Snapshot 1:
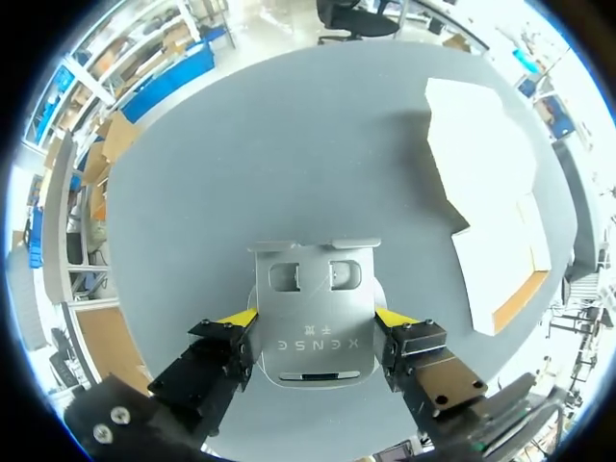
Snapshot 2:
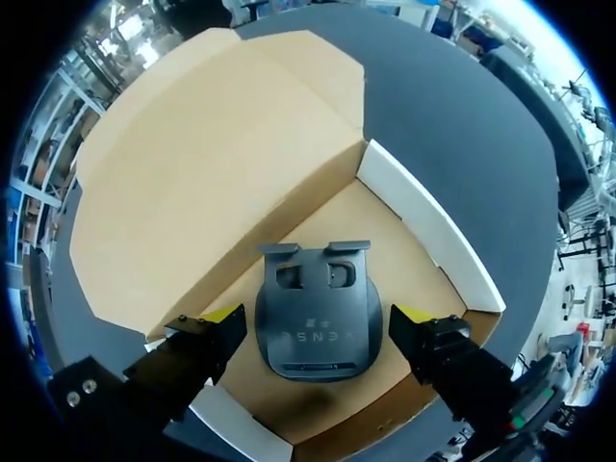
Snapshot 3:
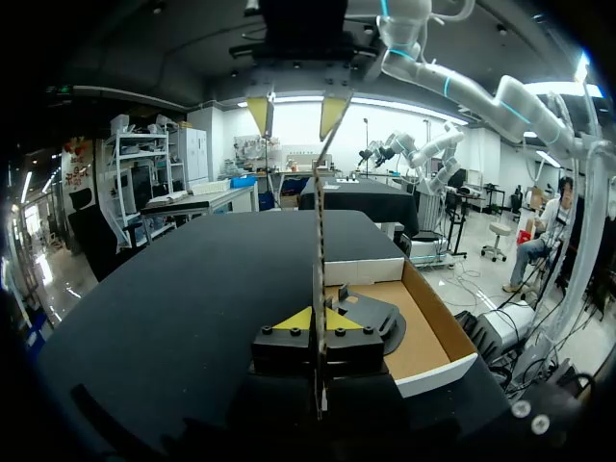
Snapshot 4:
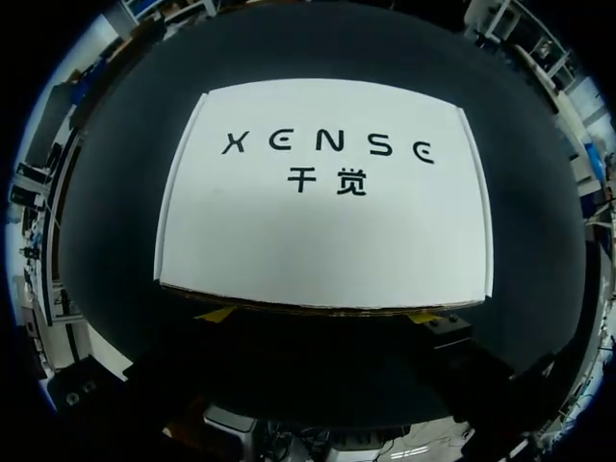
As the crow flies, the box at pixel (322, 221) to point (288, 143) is 5.0 cm.
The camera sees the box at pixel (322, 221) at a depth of 10.1 cm.
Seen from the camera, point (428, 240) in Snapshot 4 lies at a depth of 10.0 cm.
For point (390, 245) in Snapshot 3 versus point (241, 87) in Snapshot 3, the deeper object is point (241, 87) in Snapshot 3.
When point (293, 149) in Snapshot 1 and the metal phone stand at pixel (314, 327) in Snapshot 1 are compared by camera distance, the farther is point (293, 149) in Snapshot 1.
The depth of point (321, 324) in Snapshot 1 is 9.9 cm.
